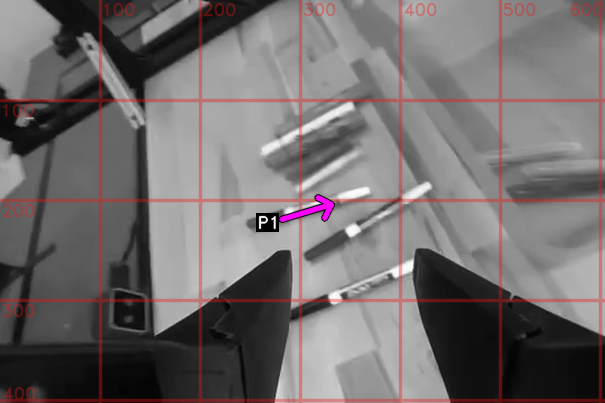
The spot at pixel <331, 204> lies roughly 25.7 cm from the fingertips.
